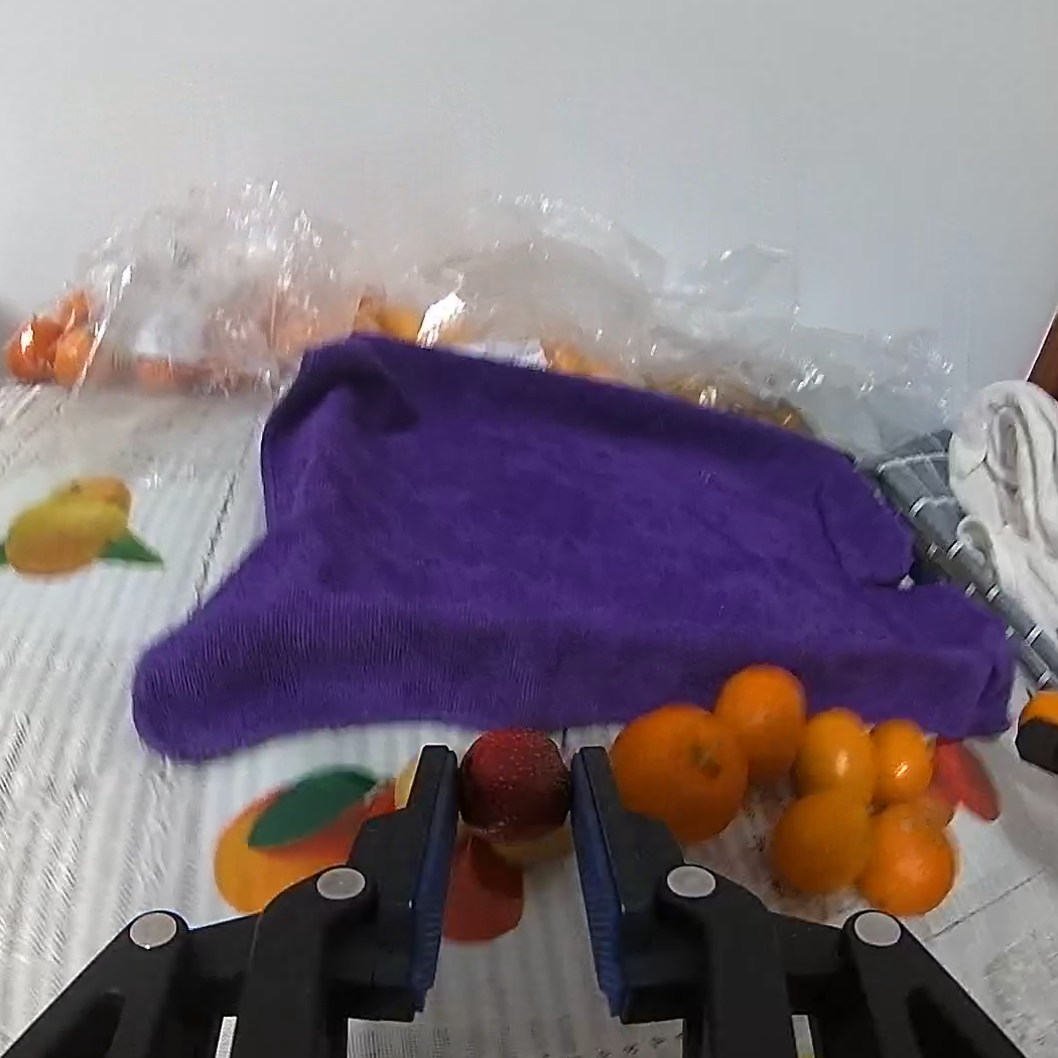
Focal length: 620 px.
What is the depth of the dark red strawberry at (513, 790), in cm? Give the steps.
Actual span ≈ 2.1 cm
Edge pixels: (513, 730), (513, 840)
Span in the image = 840 − 730 = 110 px
Distance = focal length × actual span / span in the image = 620 × 2.1 / 110 = 11.8 cm
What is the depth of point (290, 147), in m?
0.315
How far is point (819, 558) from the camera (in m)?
0.326
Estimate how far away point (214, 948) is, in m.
0.066
